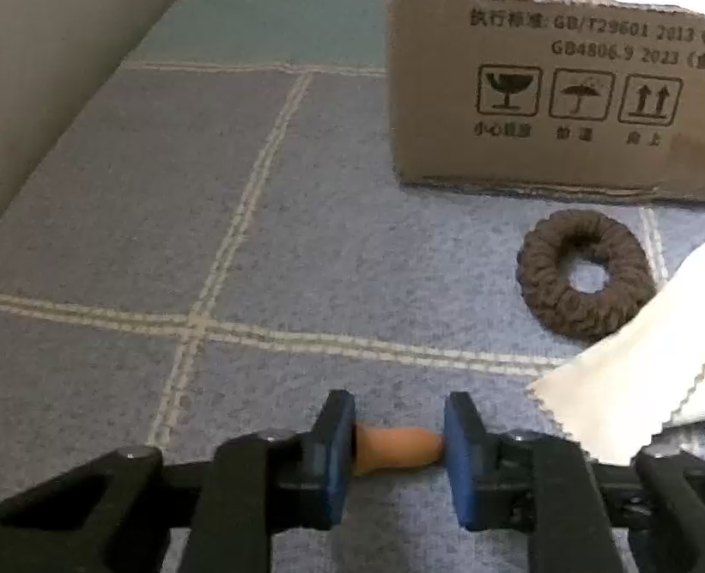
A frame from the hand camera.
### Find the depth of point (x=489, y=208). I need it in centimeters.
Maybe 22 cm.

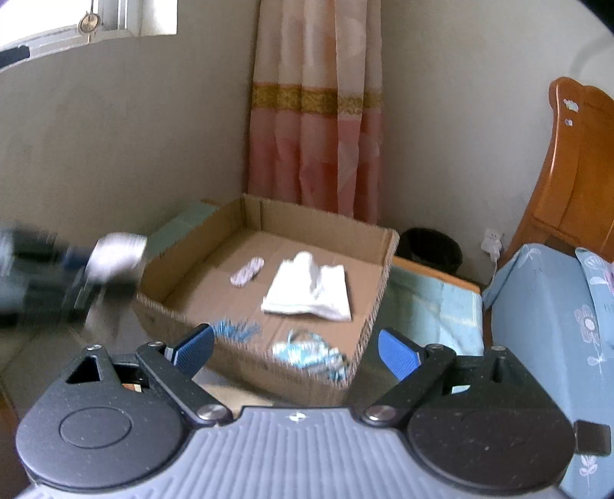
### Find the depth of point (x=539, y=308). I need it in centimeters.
Maybe 56 cm.

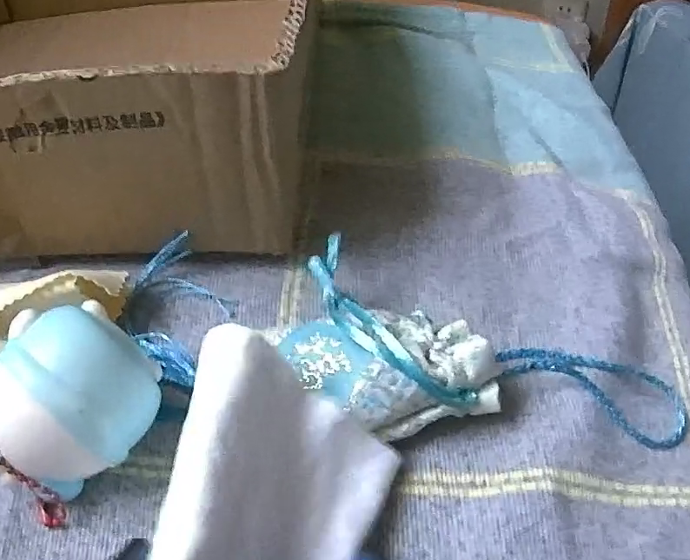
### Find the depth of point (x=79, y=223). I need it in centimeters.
Maybe 22 cm.

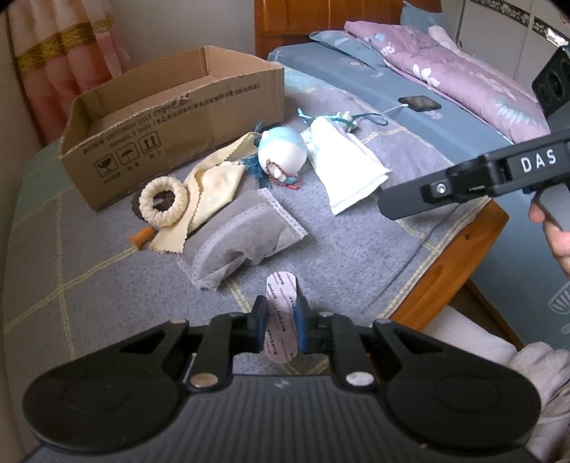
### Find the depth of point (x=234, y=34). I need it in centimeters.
Maybe 97 cm.

